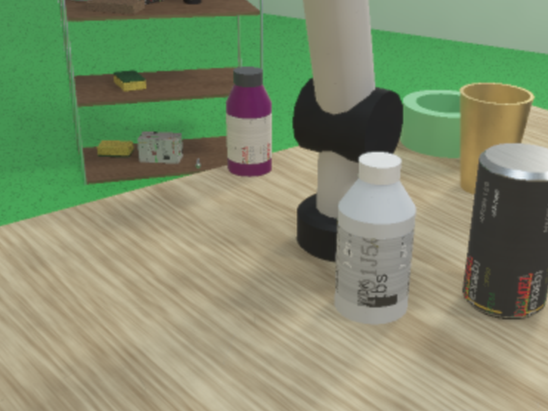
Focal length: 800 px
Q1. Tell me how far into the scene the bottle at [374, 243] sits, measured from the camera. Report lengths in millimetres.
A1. ~566 millimeters

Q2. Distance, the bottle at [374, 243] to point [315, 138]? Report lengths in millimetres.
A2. ~128 millimeters

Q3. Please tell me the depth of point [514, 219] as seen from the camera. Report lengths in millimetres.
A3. ~561 millimeters

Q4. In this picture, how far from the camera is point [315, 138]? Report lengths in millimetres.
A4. ~657 millimeters

